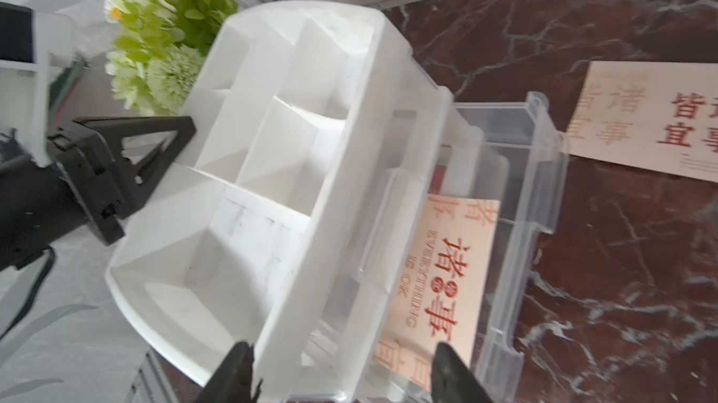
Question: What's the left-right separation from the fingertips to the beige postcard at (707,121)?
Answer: 29.0 centimeters right

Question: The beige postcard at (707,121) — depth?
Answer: 28.2 centimeters

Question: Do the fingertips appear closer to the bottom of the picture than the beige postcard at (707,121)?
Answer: yes

